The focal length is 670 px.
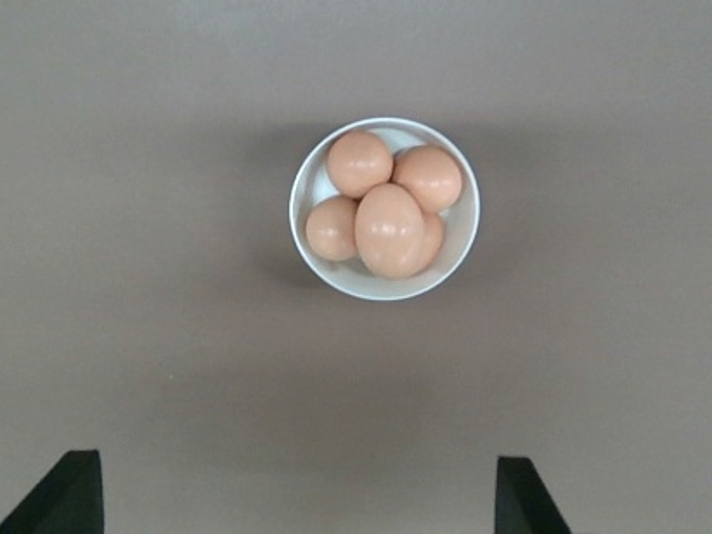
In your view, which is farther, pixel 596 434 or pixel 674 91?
pixel 596 434

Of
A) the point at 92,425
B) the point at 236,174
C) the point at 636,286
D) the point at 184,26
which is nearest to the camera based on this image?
the point at 184,26

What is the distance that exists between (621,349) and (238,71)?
1.129 feet

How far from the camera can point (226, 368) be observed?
510 mm

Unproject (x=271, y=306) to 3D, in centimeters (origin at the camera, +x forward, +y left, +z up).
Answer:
(49.3, 6.2, -2.8)

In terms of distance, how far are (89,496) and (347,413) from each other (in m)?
0.39

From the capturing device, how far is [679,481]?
55.1cm

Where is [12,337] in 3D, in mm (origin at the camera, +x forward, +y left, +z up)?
(499, 256, -52)

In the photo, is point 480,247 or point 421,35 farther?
point 480,247

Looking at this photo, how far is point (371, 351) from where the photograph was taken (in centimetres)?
50.7

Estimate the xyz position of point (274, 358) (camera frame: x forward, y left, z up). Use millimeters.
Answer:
(508, 61, -68)

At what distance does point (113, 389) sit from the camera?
0.52 meters

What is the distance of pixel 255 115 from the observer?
0.45 m

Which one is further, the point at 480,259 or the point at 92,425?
the point at 92,425

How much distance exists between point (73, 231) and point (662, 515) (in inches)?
20.24

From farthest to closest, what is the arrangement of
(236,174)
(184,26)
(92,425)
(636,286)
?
(92,425) > (636,286) > (236,174) > (184,26)

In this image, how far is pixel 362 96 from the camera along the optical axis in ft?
1.45

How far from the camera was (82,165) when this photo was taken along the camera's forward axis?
455 mm

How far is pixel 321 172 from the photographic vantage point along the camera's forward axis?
43.2cm

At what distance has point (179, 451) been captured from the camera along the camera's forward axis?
53.5 centimetres

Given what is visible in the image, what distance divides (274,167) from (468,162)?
133mm

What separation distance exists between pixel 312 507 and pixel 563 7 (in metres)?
0.42

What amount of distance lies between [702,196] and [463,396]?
225 mm
